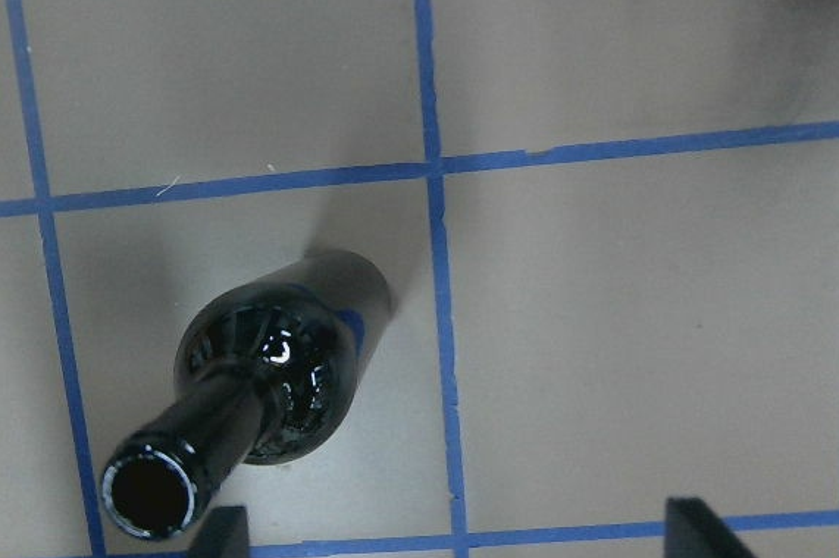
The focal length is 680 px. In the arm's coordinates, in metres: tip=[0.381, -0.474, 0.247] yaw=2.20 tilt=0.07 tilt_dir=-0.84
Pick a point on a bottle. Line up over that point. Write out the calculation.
Bottle: at (274, 383)
Where the gripper would land: (450, 319)
Error right in the image: about -0.057 m
Error up in the image: about 0.015 m, ignoring height (the point only appears below the landing spot because of the viewpoint)
Image right, in the arm's axes = (cos(yaw), sin(yaw)) = (cos(2.20), sin(2.20)) = (-0.589, 0.808)
Image up, in the arm's axes = (-sin(yaw), cos(yaw)) = (-0.808, -0.589)
Move = error right * image right + error up * image up = -0.057 * (-0.589, 0.808) + 0.015 * (-0.808, -0.589) = (0.021, -0.055) m
New position = tip + move = (0.381, -0.474) + (0.021, -0.055) = (0.402, -0.529) m
Distance to move = sqrt(0.021^2 + (-0.055)^2) = 0.059 m
Already lined up (within 0.02 m)? 0.059 >= 0.02, so no
